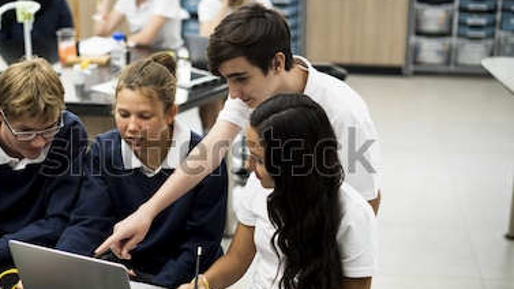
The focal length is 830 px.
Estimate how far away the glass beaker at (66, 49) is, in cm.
421.9
